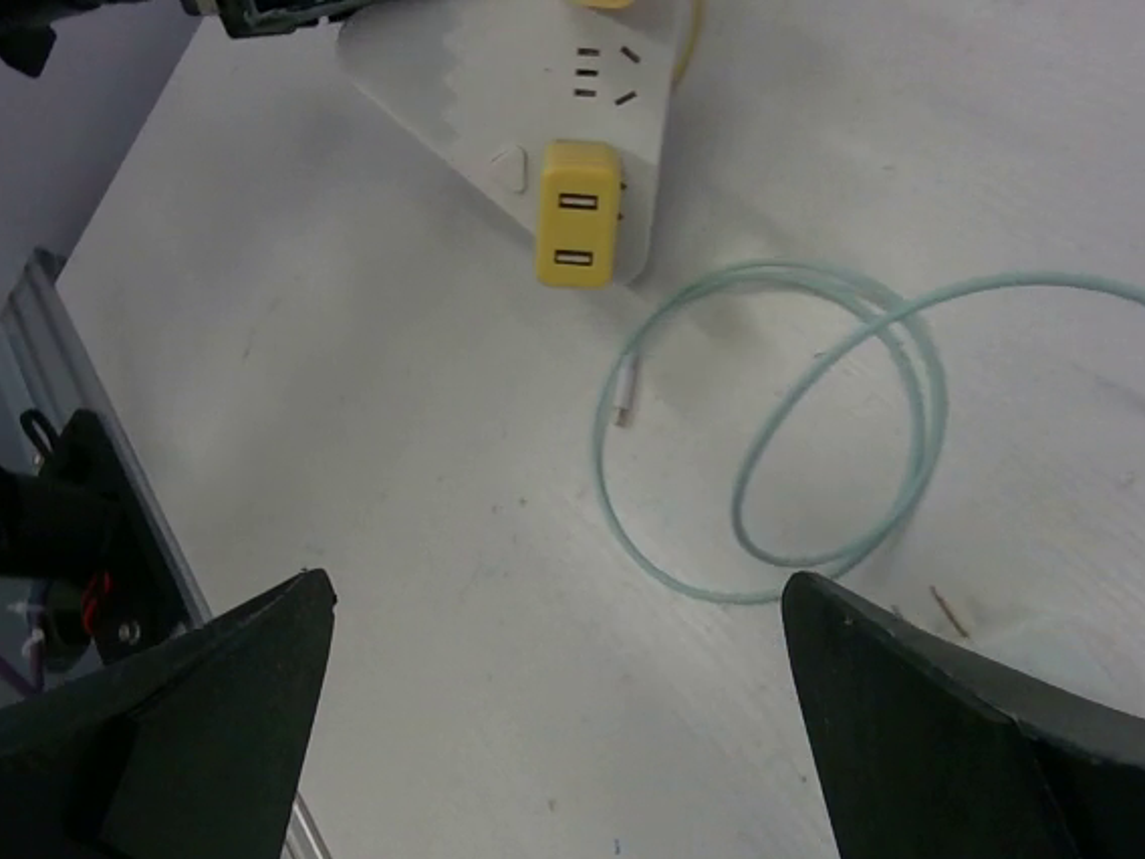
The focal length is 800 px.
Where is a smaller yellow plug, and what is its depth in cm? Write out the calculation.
Position in the image: (581, 170)
Edges: (574, 288), (584, 143)
Size in pixels = √((584 - 574)² + (288 - 143)²) = 145 px
Actual size ≈ 4.6 cm
Distance = focal length × actual size / size in pixels = 800 × 4.6 / 145 = 25.4 cm
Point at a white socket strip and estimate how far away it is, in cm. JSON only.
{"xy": [492, 81], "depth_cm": 26.1}
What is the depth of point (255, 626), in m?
0.114
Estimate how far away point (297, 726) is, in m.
0.130
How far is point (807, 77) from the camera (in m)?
0.302
